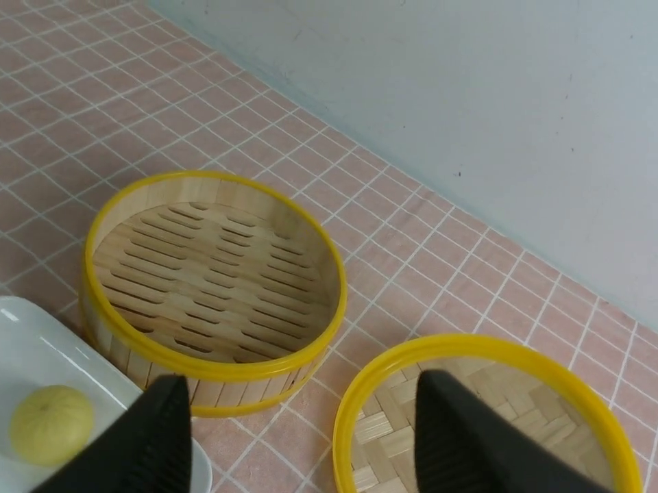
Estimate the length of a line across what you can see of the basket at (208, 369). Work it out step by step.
Actual span ≈ 21.9 cm
Opposite edges: (90, 227), (327, 351)
Apparent span = √((327 - 90)² + (351 - 227)²) = 267 px
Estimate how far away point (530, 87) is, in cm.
65.4
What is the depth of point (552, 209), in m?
0.706
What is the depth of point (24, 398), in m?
0.459
